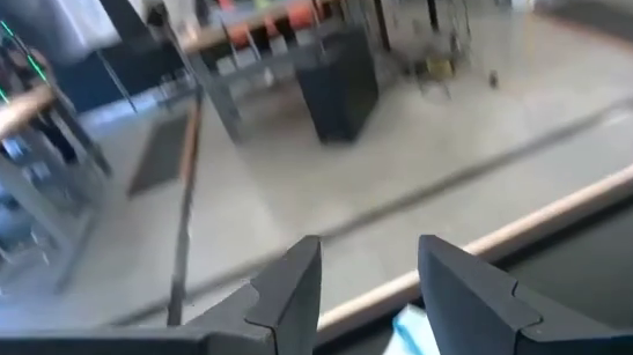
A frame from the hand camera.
As for the spot at pixel (188, 258) and the spot at pixel (299, 348), the farther away is the spot at pixel (188, 258).
The spot at pixel (97, 251) appears at a camera distance of 2.4 m.
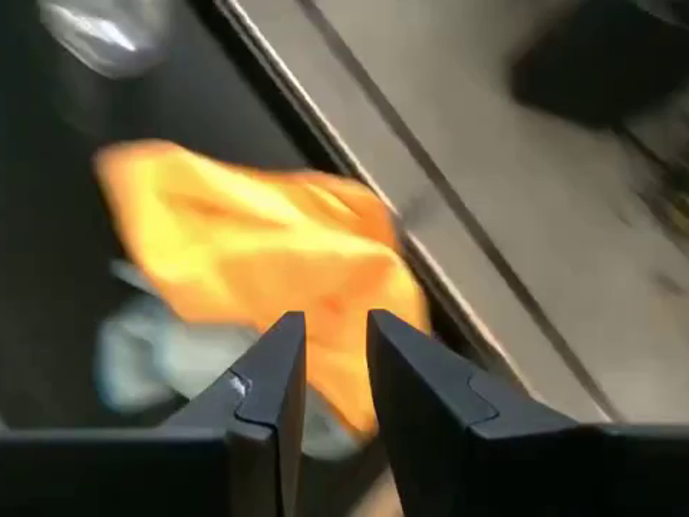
As for the spot at pixel (138, 455) and the spot at pixel (577, 394), the farther away is the spot at pixel (577, 394).
The spot at pixel (513, 236) appears at a camera distance of 1.9 m.
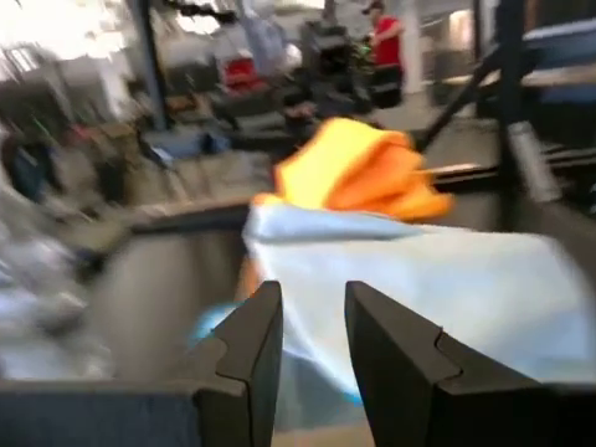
As for the spot at pixel (482, 104) and the spot at pixel (395, 207), the farther away is the spot at pixel (482, 104).
The spot at pixel (576, 129) appears at a camera distance of 0.7 m.
